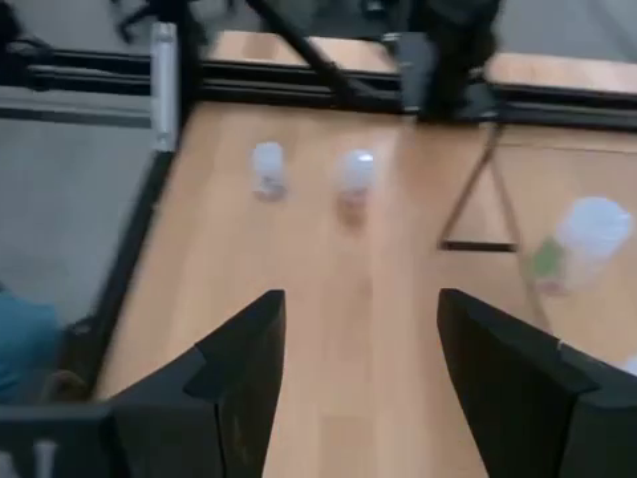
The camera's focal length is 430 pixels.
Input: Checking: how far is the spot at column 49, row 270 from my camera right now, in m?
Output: 1.348 meters.
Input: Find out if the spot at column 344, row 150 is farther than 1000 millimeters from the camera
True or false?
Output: False.
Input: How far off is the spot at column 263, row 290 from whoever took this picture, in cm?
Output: 43.5 centimeters.
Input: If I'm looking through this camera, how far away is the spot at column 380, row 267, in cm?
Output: 45.8 centimeters.
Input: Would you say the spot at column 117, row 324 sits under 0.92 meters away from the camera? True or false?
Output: True.
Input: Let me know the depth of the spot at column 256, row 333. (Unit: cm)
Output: 8.0 centimeters.
